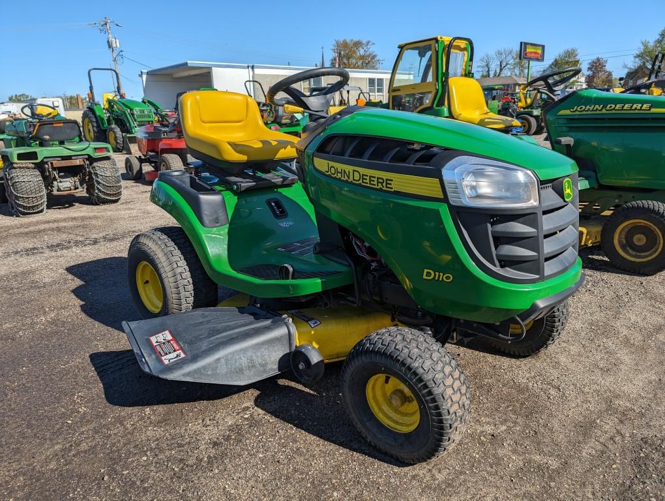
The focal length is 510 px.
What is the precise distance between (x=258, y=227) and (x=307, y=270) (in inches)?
29.8

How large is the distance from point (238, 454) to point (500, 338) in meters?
1.29

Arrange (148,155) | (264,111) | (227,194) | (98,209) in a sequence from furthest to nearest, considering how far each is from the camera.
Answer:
1. (264,111)
2. (148,155)
3. (98,209)
4. (227,194)

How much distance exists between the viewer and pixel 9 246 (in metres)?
5.69

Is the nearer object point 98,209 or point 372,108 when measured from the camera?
point 372,108

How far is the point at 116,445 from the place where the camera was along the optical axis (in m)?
2.29

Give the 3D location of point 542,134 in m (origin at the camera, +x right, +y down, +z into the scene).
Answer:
(7.28, -4.03, 17.50)

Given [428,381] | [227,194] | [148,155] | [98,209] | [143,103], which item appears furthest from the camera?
[143,103]

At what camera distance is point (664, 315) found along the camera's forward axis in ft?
11.6

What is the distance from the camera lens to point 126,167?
10961 millimetres

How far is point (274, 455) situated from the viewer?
2.21 metres

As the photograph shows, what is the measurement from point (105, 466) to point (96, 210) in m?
6.21

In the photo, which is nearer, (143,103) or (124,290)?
(124,290)

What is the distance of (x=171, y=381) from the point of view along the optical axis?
2.80 meters

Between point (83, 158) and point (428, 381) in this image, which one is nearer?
point (428, 381)

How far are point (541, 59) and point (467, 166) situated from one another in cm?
3994

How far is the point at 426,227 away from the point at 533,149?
0.60 m

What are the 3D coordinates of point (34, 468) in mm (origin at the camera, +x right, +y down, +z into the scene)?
(-1275, 929, 2160)

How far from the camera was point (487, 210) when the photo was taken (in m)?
1.88

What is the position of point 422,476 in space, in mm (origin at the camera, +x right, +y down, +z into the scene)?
(370, 925, 2070)

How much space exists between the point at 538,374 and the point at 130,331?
2.23m

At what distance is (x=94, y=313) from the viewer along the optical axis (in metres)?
3.78

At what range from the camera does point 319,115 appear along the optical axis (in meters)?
2.92
